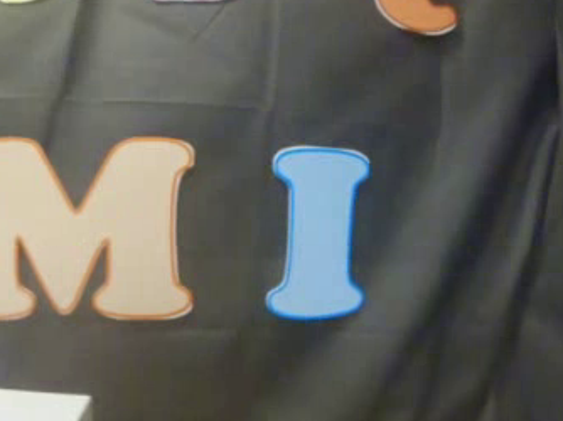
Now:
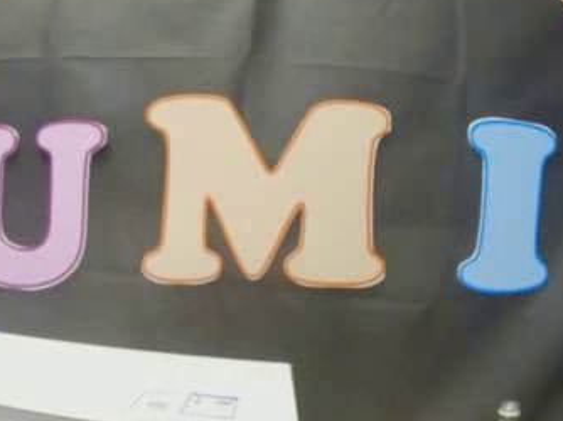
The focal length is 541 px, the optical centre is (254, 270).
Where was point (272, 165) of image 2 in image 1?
[77, 204]
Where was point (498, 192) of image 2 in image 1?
[305, 221]
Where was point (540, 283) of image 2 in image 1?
[354, 308]
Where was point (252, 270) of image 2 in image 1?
[62, 305]
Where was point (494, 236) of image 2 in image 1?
[302, 264]
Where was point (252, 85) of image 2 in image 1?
[61, 125]
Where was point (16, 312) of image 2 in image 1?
out of view
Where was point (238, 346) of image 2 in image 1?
[52, 377]
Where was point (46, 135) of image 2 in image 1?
out of view
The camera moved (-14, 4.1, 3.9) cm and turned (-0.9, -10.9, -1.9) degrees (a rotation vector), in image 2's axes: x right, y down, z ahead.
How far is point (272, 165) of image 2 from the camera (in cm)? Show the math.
Match in image 1: (77, 204)
Lens distortion: too large to triangulate
Estimated depth ≈ 80.9 cm
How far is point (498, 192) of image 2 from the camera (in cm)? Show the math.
Match in image 1: (305, 221)
Lens distortion: too large to triangulate
Estimated depth ≈ 79.9 cm
